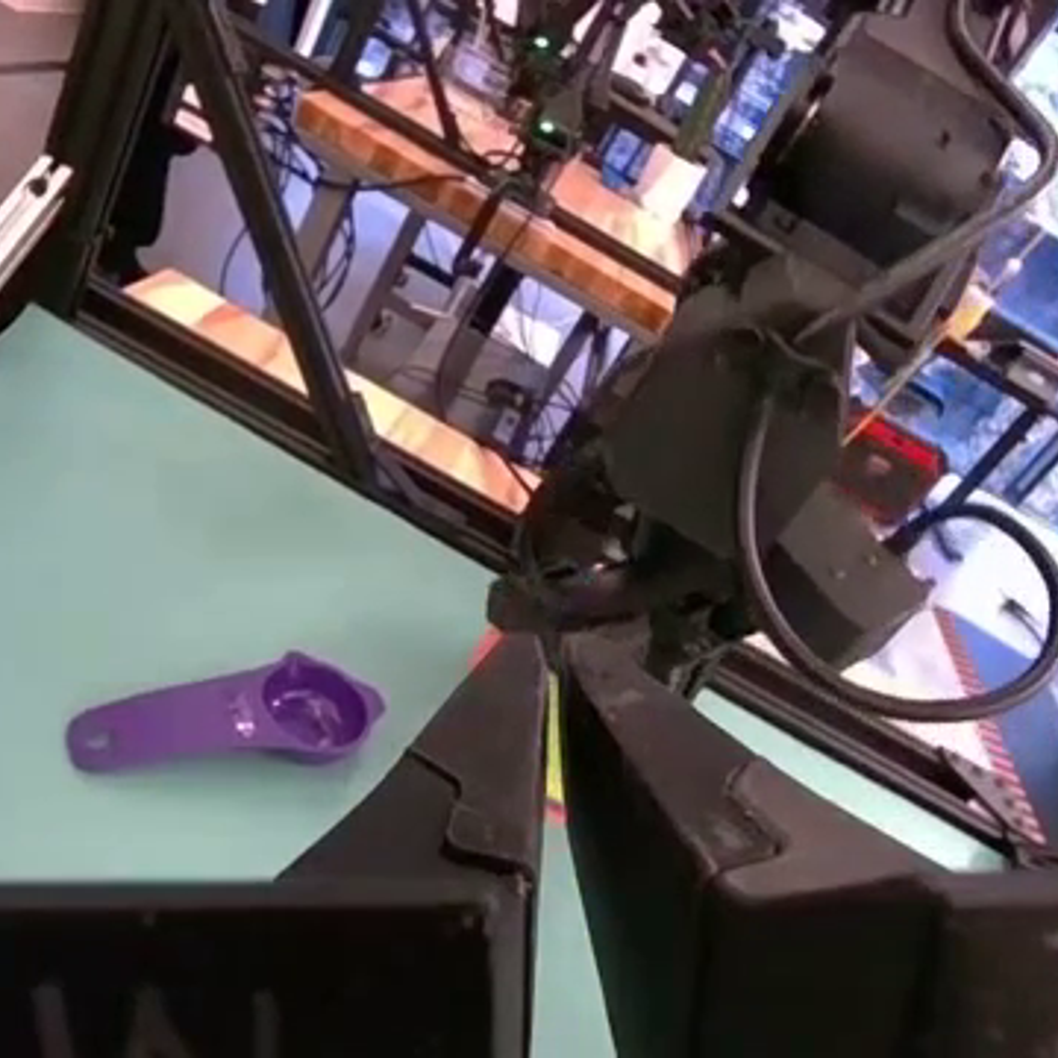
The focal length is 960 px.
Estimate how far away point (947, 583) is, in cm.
359.9
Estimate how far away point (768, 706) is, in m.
0.630
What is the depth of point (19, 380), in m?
0.532
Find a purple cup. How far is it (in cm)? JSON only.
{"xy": [236, 715], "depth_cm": 40.0}
